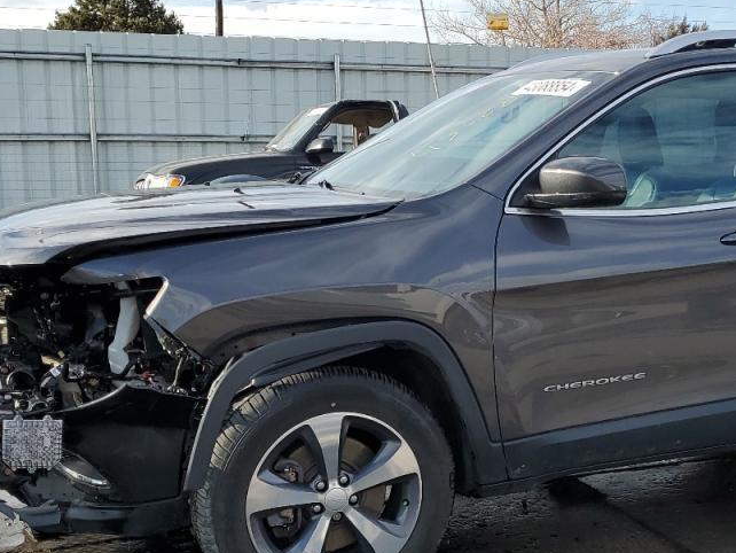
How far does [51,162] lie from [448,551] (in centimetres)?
1462

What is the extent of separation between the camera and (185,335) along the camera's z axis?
348cm

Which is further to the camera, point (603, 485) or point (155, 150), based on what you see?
point (155, 150)

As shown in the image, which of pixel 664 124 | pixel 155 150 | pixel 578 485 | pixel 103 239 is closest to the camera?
pixel 103 239

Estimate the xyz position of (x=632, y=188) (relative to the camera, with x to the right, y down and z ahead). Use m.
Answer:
(0.93, -0.31, 4.08)

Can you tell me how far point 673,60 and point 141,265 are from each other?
204 centimetres

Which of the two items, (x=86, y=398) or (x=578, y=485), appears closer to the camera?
(x=86, y=398)

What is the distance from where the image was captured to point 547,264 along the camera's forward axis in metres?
3.84

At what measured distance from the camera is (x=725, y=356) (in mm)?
4090

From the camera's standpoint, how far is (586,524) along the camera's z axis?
4.64 m

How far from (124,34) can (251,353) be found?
15184 mm

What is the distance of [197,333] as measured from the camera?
11.4 ft

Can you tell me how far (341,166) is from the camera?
16.4 feet

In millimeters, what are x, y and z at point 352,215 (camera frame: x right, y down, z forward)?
(-45, -191, 3746)

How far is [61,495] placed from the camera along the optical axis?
359cm

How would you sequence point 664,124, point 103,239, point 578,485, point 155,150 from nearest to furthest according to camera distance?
1. point 103,239
2. point 664,124
3. point 578,485
4. point 155,150

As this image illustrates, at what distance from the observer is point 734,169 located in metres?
4.22

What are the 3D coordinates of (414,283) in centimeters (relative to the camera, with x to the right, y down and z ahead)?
(15, 2, 369)

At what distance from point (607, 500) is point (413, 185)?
5.72ft

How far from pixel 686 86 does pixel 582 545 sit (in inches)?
69.3

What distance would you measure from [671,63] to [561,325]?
1.09 m

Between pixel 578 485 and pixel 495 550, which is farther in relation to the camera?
pixel 578 485

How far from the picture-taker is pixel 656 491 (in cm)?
508
